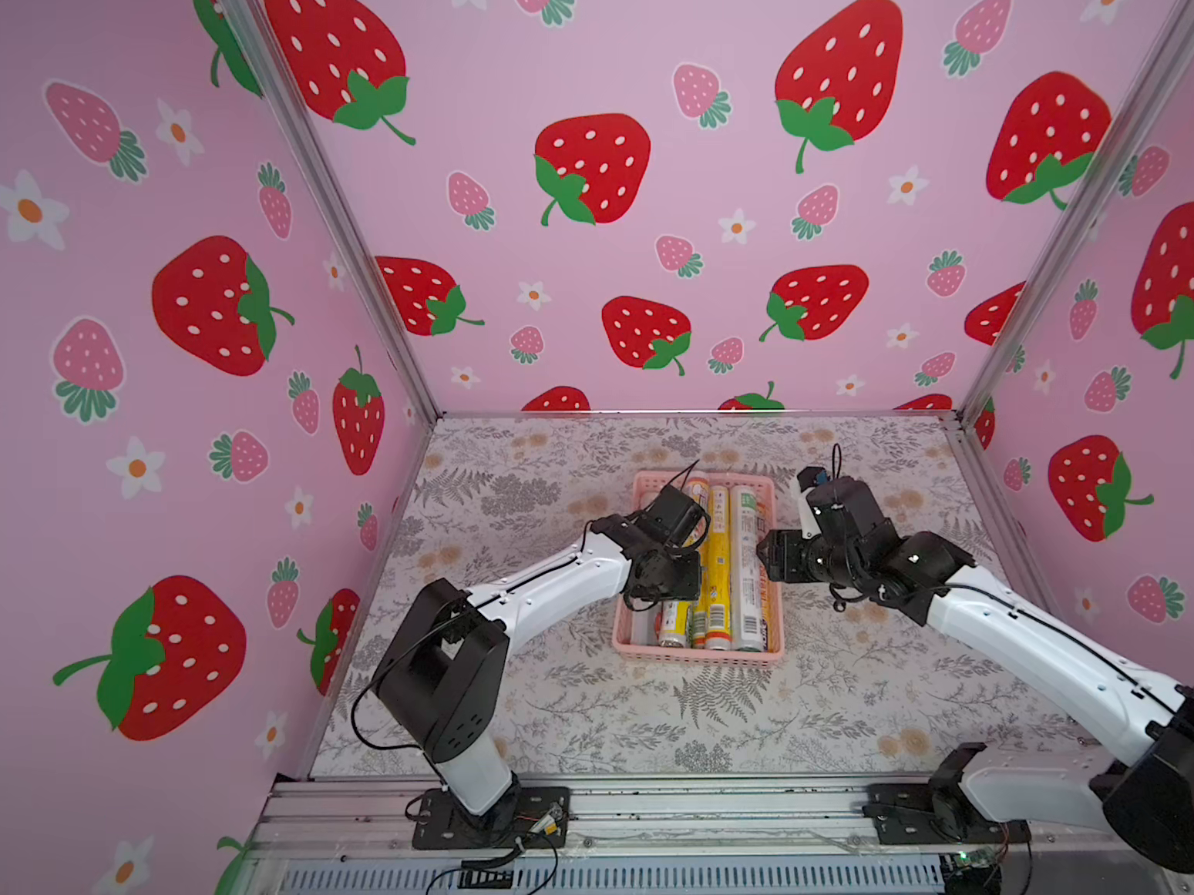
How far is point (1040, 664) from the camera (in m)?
0.468
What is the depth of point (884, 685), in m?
0.869
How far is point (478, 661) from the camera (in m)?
0.445
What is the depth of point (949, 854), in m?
0.733
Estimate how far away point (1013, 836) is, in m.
0.736
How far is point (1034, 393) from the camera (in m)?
1.040
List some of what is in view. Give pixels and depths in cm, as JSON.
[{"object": "aluminium base rail frame", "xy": [811, 835], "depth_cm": 74.2}]
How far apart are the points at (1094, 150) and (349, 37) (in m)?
1.082
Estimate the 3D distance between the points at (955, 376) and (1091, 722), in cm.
89.3
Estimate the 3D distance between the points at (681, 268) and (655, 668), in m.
0.693
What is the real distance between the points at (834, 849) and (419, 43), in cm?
120.8
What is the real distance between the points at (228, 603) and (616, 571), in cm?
50.8
